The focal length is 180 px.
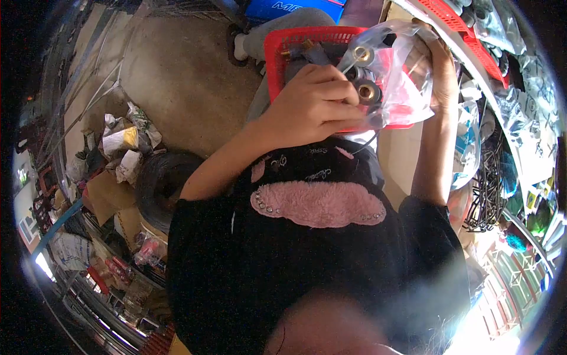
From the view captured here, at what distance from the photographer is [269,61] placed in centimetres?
27.2

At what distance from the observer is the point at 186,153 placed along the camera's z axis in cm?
101.2

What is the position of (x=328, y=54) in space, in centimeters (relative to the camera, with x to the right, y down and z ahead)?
(6.5, -22.4, 27.4)

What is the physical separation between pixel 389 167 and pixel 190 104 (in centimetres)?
119.9

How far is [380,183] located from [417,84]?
262 mm

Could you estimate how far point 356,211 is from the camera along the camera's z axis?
0.206m

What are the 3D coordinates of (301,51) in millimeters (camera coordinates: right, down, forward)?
(16, -231, 277)

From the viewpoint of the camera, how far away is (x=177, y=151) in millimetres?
997

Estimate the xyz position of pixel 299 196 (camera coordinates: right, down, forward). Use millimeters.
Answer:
(8, 23, 219)

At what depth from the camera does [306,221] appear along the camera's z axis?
0.200 meters

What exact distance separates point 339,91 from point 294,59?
0.179 meters

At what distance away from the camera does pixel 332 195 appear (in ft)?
0.717

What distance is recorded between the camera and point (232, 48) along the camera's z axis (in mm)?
584

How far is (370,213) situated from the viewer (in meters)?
0.202

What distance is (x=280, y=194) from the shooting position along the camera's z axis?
0.721ft
